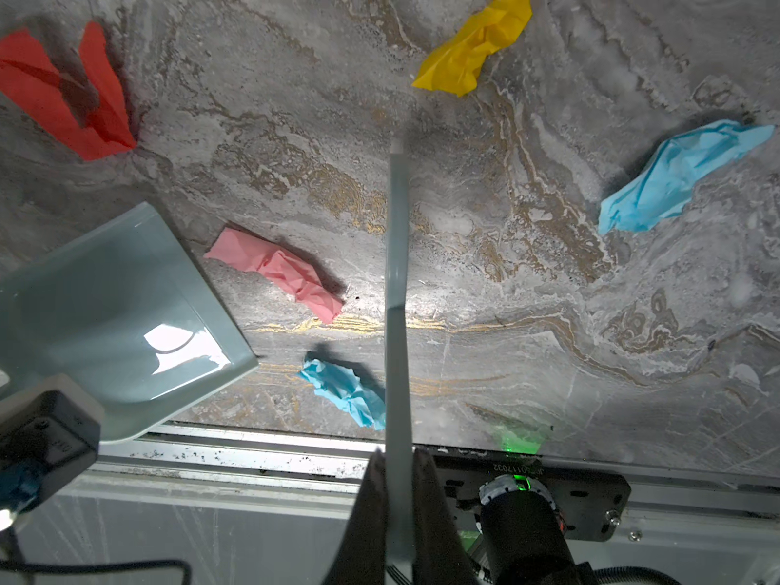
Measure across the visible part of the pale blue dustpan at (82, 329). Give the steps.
True span ≈ 14.6 cm
Endpoints: (42, 258), (142, 433)
Span in the image = √((142 - 42)² + (433 - 258)²) = 202 px
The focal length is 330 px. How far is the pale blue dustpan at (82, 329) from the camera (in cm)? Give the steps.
Distance from the camera = focal length · true span / span in the image = 330 · 14.6 / 202 = 23.9 cm
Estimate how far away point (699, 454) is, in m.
0.281
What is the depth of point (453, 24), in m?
0.185
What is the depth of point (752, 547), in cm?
31.4
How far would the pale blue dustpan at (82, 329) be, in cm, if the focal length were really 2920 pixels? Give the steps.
Distance from the camera = focal length · true span / span in the image = 2920 · 14.6 / 202 = 211.0 cm
